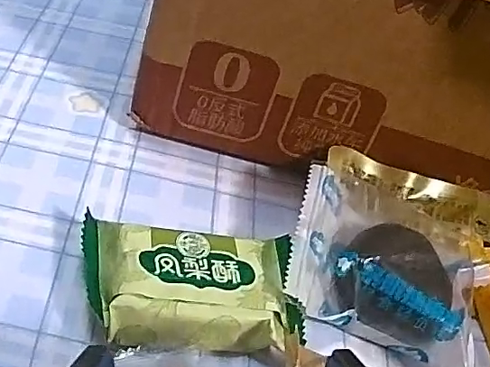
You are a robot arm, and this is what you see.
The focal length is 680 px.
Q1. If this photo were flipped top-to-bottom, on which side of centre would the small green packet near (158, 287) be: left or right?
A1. Left.

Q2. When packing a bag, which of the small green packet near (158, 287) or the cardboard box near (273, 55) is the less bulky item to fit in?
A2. The small green packet.

